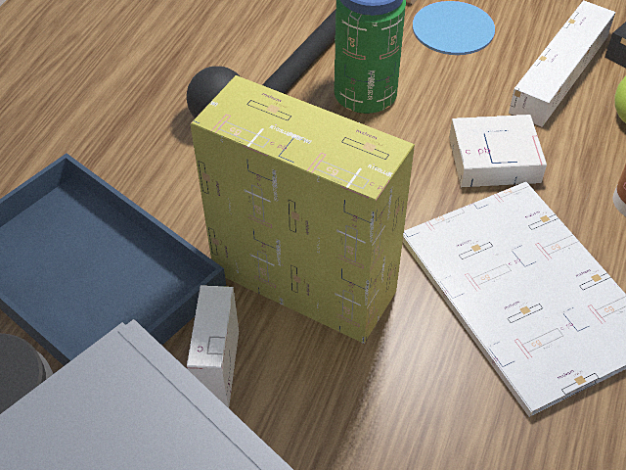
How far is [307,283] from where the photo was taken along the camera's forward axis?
0.751 metres

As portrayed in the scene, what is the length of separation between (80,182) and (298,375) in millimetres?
318

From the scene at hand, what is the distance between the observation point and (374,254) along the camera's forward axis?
0.680m

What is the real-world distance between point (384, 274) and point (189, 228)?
0.222 m

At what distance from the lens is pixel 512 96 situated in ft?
3.210

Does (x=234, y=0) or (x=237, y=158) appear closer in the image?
(x=237, y=158)

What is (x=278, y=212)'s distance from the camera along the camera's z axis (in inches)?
27.49

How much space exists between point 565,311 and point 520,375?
82 mm

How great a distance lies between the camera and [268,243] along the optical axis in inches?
29.06

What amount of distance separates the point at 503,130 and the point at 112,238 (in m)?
0.413

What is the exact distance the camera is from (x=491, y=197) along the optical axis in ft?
2.856

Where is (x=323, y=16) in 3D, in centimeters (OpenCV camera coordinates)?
(1.3, -27.0, 107.1)

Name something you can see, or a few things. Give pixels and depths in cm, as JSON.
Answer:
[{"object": "book", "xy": [526, 295], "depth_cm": 79.5}, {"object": "tray", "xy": [92, 262], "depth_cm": 82.9}]

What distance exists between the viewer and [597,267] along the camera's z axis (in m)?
0.815

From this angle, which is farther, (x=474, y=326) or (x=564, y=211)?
(x=564, y=211)

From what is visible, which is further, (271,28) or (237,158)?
(271,28)

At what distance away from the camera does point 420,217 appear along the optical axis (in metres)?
0.867

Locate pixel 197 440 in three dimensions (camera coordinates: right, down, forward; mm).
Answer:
(-64, 113, 478)
